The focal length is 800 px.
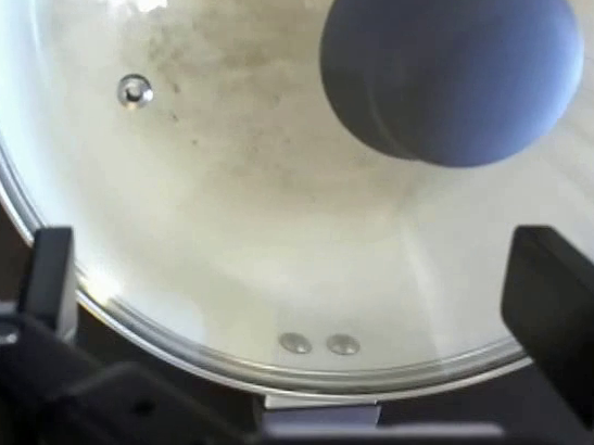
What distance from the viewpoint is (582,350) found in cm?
14.7

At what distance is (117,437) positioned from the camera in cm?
8.5

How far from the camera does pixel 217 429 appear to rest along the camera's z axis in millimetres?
89

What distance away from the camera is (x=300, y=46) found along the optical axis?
0.30 m

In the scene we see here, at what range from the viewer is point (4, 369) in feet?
0.34

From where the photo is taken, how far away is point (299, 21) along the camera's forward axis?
296 millimetres
